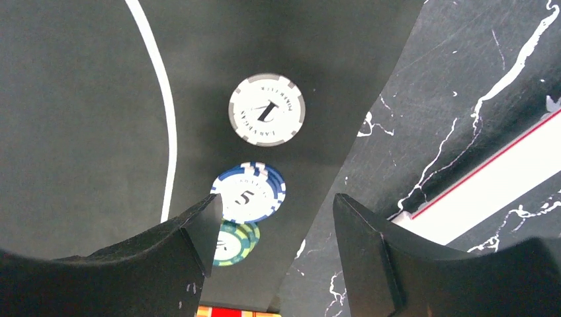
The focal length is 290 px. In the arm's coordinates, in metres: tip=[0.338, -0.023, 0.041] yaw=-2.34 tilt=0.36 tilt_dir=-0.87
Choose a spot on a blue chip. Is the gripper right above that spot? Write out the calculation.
Blue chip: pixel (250, 192)
Spot straight below the gripper: (275, 175)
Gap right in the image ≈ -0.015 m
Gap up in the image ≈ -0.009 m
Image right, in the arm's axes = (cos(yaw), sin(yaw)) = (cos(-2.34), sin(-2.34)) = (-0.696, -0.718)
Image up, in the arm's axes = (-sin(yaw), cos(yaw)) = (0.718, -0.696)
Move = gap right × image right + gap up × image up = -0.015 × (-0.696, -0.718) + (-0.009) × (0.718, -0.696) = (0.004, 0.017) m
Goal = tip + move = (0.338, -0.023) + (0.004, 0.017) = (0.342, -0.006) m
Length of the move = √(0.004² + 0.017²) = 0.017 m
Lined up (within 0.02 m)? 0.017 < 0.02, so yes
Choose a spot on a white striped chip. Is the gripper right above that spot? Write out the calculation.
White striped chip: pixel (266, 108)
Spot straight below the gripper: (275, 175)
Gap right in the image ≈ -0.004 m
Gap up in the image ≈ 0.040 m
Image right, in the arm's axes = (cos(yaw), sin(yaw)) = (cos(-2.34), sin(-2.34)) = (-0.696, -0.718)
Image up, in the arm's axes = (-sin(yaw), cos(yaw)) = (0.718, -0.696)
Move = gap right × image right + gap up × image up = -0.004 × (-0.696, -0.718) + 0.040 × (0.718, -0.696) = (0.032, -0.025) m
Goal = tip + move = (0.338, -0.023) + (0.032, -0.025) = (0.370, -0.048) m
Length of the move = √(0.032² + (-0.025)²) = 0.041 m
Lined up (within 0.02 m)? 0.041 ≥ 0.02, so no
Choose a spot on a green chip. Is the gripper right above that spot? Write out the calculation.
Green chip: pixel (232, 244)
Spot straight below the gripper: (275, 175)
Gap right in the image ≈ -0.028 m
Gap up in the image ≈ -0.053 m
Image right, in the arm's axes = (cos(yaw), sin(yaw)) = (cos(-2.34), sin(-2.34)) = (-0.696, -0.718)
Image up, in the arm's axes = (-sin(yaw), cos(yaw)) = (0.718, -0.696)
Move = gap right × image right + gap up × image up = -0.028 × (-0.696, -0.718) + (-0.053) × (0.718, -0.696) = (-0.019, 0.057) m
Goal = tip + move = (0.338, -0.023) + (-0.019, 0.057) = (0.319, 0.034) m
Length of the move = √((-0.019)² + 0.057²) = 0.060 m
Lined up (within 0.02 m)? 0.060 ≥ 0.02, so no
